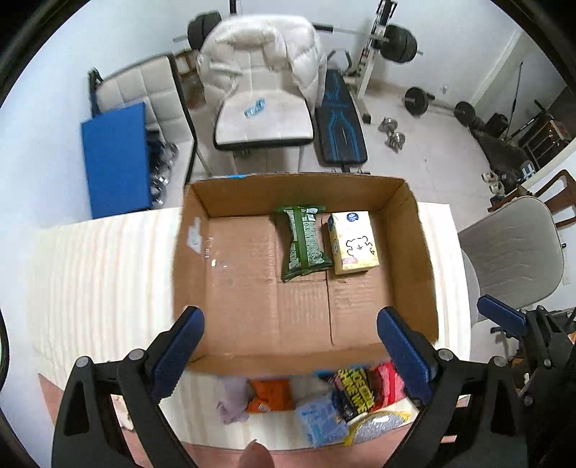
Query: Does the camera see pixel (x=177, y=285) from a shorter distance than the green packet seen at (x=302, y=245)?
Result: Yes
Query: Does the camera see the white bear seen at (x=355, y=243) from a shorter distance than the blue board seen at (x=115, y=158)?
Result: Yes
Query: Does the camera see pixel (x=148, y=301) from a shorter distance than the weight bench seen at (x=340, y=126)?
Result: Yes
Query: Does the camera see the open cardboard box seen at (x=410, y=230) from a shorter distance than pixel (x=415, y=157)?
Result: Yes
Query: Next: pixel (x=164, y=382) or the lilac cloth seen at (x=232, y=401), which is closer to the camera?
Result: pixel (x=164, y=382)
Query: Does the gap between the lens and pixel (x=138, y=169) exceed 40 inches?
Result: No
